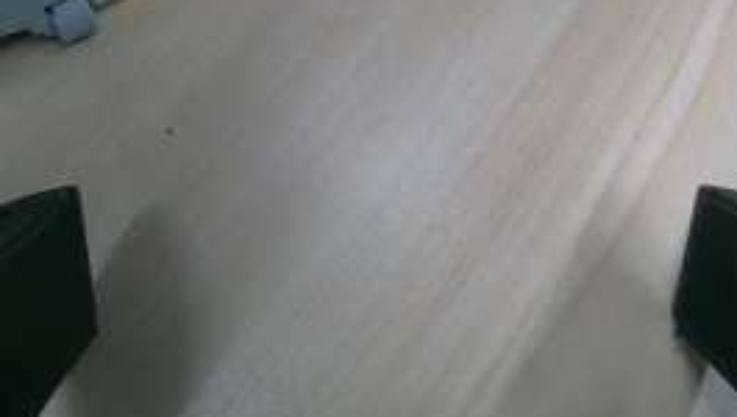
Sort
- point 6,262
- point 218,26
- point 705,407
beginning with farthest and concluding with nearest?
point 218,26 → point 705,407 → point 6,262

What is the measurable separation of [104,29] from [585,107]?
9.9 centimetres

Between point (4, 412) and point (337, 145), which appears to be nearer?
point (4, 412)

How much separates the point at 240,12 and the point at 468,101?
0.051 meters

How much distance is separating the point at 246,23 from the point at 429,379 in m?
0.079

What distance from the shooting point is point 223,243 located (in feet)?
0.341

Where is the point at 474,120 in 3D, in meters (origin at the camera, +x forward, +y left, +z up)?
(0.117, -0.020, 0.017)

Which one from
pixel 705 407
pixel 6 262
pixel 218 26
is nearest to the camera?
pixel 6 262

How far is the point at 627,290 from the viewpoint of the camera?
10.6 cm

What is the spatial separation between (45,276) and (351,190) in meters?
0.054

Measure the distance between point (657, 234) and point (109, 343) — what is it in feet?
0.312

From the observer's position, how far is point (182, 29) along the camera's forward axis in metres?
0.121

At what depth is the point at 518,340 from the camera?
10.1 centimetres

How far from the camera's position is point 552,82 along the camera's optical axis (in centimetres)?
12.2

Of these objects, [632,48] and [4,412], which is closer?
[4,412]

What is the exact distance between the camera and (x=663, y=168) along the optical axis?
0.116 metres

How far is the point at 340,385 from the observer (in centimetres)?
9.6

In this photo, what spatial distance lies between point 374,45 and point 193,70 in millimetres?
37

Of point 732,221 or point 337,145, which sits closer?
point 732,221

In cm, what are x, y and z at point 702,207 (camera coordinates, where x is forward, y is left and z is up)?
(8.1, -4.3, 0.0)

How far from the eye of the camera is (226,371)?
96mm

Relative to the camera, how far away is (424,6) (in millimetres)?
128

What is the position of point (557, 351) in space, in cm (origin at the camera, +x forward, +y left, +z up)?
(10.1, -3.0, -2.3)
